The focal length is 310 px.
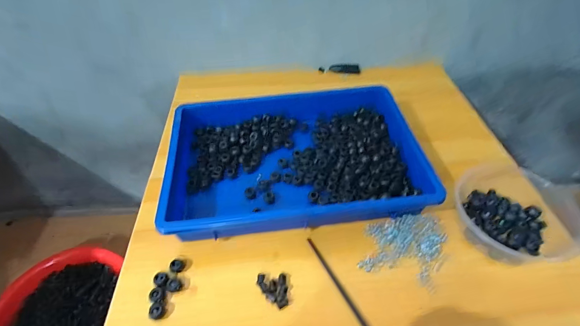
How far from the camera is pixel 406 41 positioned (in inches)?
24.17

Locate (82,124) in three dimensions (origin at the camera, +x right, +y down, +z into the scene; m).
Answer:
(-0.491, -0.091, 0.735)

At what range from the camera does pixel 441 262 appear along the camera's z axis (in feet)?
1.262

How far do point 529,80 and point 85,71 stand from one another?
0.964 m

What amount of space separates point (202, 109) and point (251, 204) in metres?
0.191

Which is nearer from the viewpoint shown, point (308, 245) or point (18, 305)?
point (308, 245)

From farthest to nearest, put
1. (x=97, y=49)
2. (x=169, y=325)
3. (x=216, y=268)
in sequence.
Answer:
(x=97, y=49) > (x=216, y=268) > (x=169, y=325)

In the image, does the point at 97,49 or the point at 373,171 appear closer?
the point at 373,171

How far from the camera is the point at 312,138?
20.27 inches

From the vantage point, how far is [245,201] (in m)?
0.442

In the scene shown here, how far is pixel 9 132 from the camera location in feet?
2.469

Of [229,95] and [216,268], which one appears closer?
[216,268]

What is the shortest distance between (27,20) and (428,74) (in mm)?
718

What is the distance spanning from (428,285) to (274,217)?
207 mm

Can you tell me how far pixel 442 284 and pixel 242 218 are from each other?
0.858 ft

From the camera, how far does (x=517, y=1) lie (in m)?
0.574

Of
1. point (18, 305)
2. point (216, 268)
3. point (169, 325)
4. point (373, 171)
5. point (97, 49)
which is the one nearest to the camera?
point (169, 325)

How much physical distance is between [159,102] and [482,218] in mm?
665

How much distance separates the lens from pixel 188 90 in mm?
634

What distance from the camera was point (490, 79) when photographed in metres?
0.691

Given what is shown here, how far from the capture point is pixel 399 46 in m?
0.621

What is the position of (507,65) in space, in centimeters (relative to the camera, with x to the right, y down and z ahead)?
(46.9, -21.1, 67.0)

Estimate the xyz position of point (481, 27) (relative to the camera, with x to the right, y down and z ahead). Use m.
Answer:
(0.376, -0.266, 0.609)
